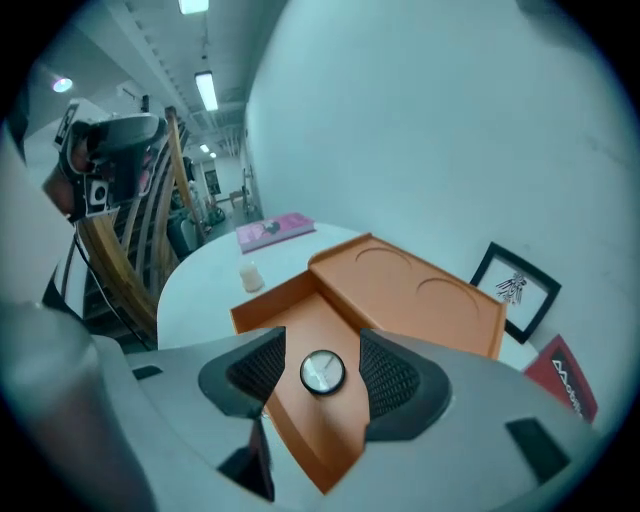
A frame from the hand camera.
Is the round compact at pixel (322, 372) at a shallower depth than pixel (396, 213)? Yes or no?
Yes

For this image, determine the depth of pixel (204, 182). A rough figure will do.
Approximately 346cm

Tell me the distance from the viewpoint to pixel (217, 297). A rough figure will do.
Approximately 27cm

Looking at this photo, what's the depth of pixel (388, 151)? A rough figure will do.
Approximately 31cm

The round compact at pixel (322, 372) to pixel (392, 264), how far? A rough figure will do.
Approximately 17cm

